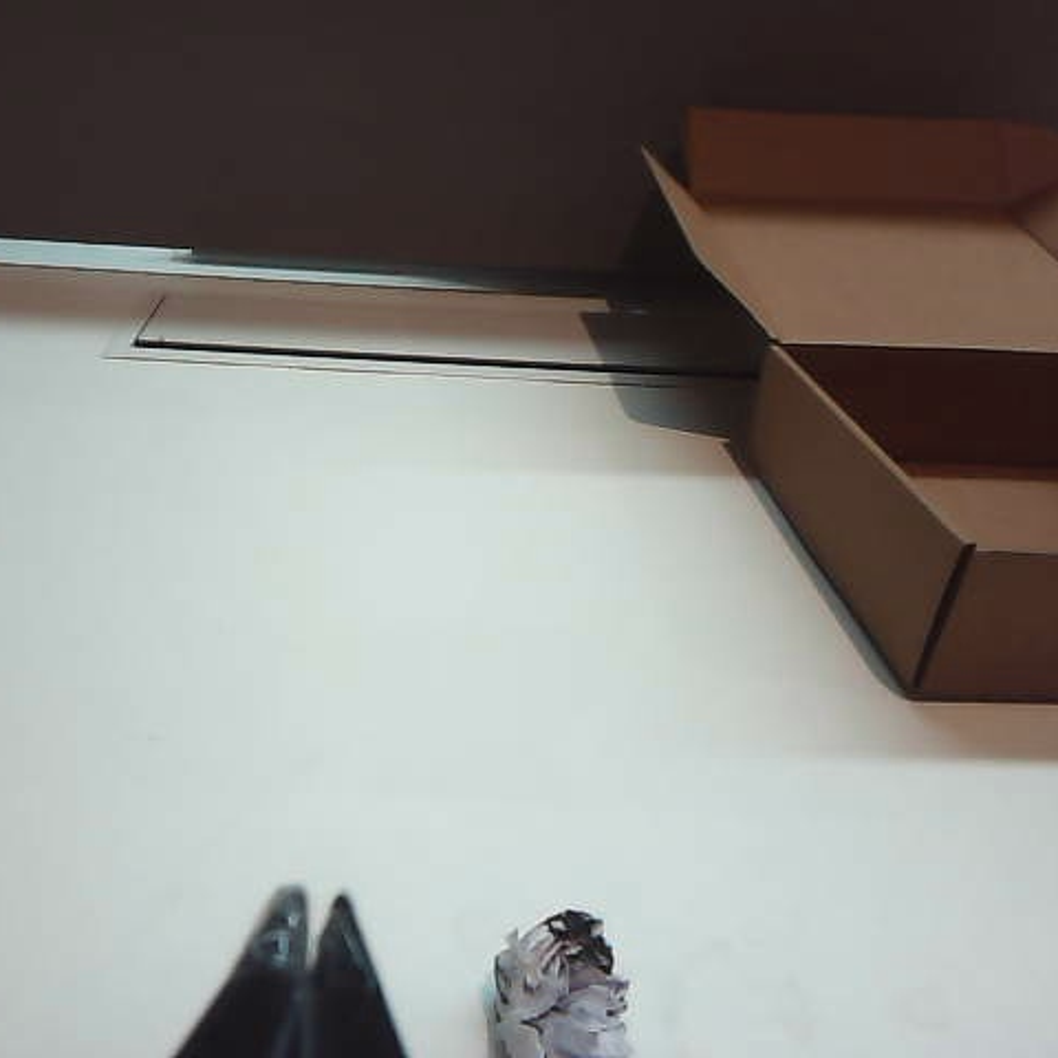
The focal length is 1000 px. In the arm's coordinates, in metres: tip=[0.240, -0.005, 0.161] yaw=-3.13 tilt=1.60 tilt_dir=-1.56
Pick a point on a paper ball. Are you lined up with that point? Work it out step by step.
Paper ball: at (560, 997)
Going straight down, the gripper lands: below the image
Gap right in the image ≈ 0.046 m
Gap up in the image ≈ 0.090 m
Image right, in the arm's axes = (cos(yaw), sin(yaw)) = (cos(-3.13), sin(-3.13)) = (-1.000, -0.012)
Image up, in the arm's axes = (-sin(yaw), cos(yaw)) = (0.012, -1.000)
Move = gap right × image right + gap up × image up = 0.046 × (-1.000, -0.012) + 0.090 × (0.012, -1.000) = (-0.045, -0.091) m
Target = tip + move = (0.240, -0.005) + (-0.045, -0.091) = (0.195, -0.096) m
Distance to move = √((-0.045)² + (-0.091)²) = 0.102 m
Lined up (within 0.02 m)? 0.102 ≥ 0.02, so no
